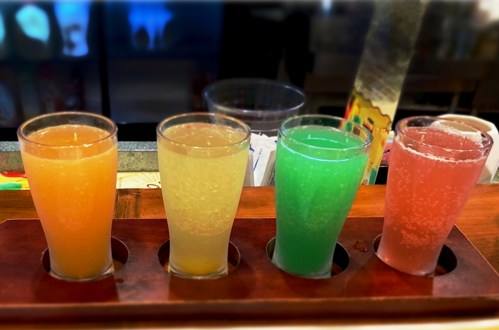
**Question:** Estimate the real-world distance between the circular hole in tray seen at [115, 251] and pixel [139, 193]. Tell me briefly.
**Answer:** ~2.7 inches

**Question:** What margin of depth does the circular hole in tray seen at [115, 251] have over the orange drink in glass seen at [73, 188]? Tell me briefly.
**Answer:** Just about 2.4 inches.

**Question:** How far back from the lens is the green drink in glass seen at [315, 190]? Tell me briefly.
**Answer:** About 16.7 inches from the camera.

**Question:** Distance of the pink drink in glass seen at [428, 189] from the lens? Tell me briefly.
**Answer:** About 17.0 inches.

**Question:** what depth is pixel [424, 177] at
Tell me briefly.
**Answer:** The camera is 16.9 inches from pixel [424, 177].

